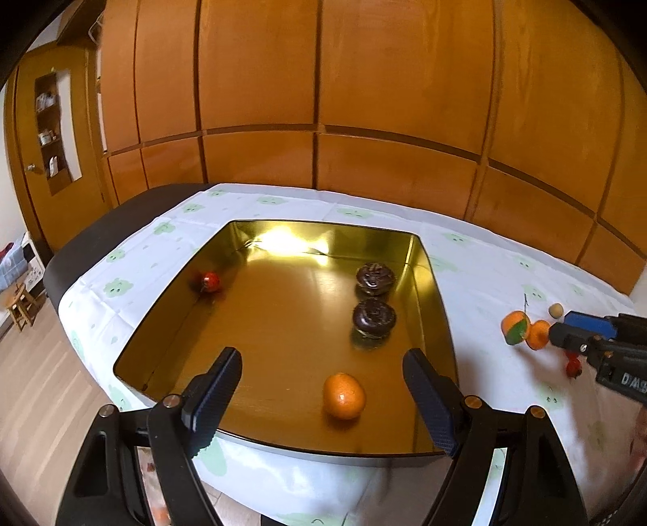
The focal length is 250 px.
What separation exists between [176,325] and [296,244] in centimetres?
20.1

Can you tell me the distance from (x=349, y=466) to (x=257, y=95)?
0.71 meters

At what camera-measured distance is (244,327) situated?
0.26 m

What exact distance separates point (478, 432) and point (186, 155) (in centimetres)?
89.7

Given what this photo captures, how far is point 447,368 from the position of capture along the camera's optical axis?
0.568 feet

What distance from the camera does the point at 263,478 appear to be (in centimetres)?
14.5

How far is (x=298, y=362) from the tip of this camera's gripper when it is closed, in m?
0.11

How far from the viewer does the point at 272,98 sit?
0.47 metres

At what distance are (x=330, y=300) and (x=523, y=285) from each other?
35.3 cm

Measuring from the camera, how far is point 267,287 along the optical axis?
1.002ft

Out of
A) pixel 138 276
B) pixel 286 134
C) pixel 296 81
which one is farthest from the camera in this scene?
pixel 286 134

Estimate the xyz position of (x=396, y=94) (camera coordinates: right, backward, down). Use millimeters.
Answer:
(155, -389, -388)

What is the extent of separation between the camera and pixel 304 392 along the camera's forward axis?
0.666 ft

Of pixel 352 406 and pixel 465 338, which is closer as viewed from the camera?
pixel 352 406

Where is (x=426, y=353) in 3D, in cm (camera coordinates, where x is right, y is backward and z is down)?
(10.8, -23.1, 7.3)

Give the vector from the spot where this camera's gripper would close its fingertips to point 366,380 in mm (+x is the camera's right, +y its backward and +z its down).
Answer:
(42, -83, 56)

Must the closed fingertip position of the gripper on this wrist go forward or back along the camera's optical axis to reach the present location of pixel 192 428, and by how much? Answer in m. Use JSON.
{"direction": "back", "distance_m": 0.069}

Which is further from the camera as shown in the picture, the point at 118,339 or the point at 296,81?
the point at 296,81

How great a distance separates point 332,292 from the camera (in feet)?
0.99

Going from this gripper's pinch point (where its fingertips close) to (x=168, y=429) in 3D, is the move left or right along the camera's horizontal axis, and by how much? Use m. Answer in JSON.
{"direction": "left", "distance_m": 0.046}

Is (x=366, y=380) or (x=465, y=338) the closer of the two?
(x=366, y=380)

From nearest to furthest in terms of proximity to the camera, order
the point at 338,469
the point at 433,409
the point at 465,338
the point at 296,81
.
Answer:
1. the point at 433,409
2. the point at 338,469
3. the point at 465,338
4. the point at 296,81

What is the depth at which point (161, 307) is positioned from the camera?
0.22 meters

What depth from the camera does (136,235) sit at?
0.42 meters

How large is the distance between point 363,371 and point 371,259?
178mm

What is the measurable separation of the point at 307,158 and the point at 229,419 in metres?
0.56

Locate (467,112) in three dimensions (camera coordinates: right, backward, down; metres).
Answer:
(0.299, -0.353, -0.346)
